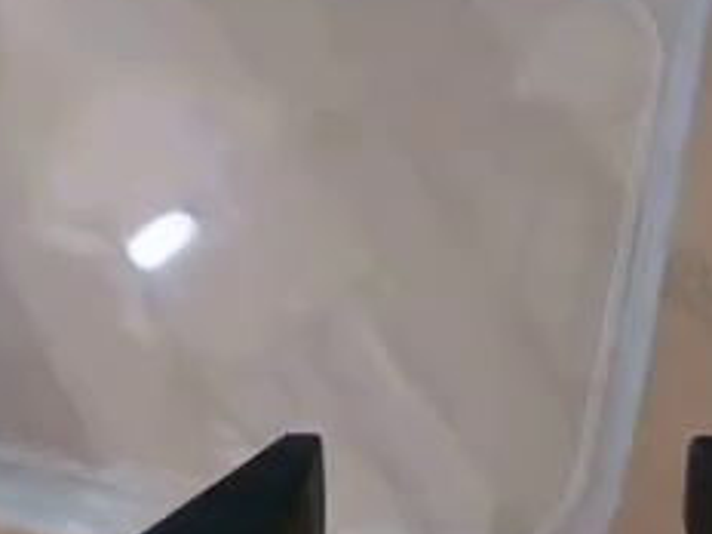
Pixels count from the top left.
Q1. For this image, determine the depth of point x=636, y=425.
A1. 17.7 cm.

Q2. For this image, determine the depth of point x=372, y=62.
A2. 21.4 cm.

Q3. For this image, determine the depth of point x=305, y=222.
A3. 20.8 cm.

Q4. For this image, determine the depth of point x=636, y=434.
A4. 17.7 cm.

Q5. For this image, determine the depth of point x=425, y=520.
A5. 18.3 cm.

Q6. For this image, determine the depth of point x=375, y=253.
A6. 20.1 cm.

